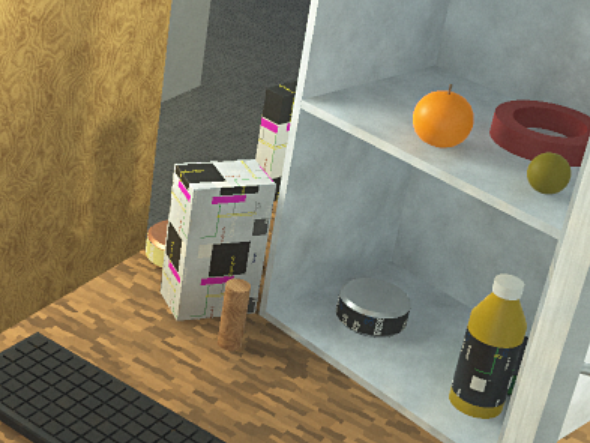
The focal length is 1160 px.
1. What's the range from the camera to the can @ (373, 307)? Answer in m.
1.38 metres
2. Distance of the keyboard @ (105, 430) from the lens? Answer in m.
1.14 metres
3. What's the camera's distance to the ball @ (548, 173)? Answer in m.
1.12 metres
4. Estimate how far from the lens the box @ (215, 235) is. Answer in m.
1.32 metres
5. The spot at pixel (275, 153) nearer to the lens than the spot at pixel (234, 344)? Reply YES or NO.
NO
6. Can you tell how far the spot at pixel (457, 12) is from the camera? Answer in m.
1.38 metres
